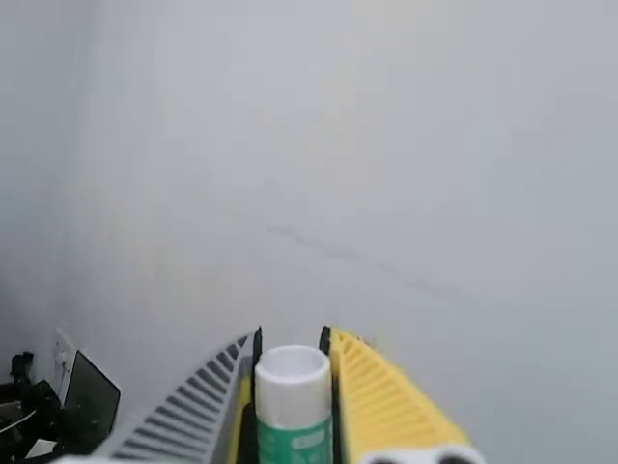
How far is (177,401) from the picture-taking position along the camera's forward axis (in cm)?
11.1

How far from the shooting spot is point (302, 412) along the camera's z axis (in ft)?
0.394

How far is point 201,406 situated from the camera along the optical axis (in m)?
0.110

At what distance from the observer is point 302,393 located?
0.397 ft
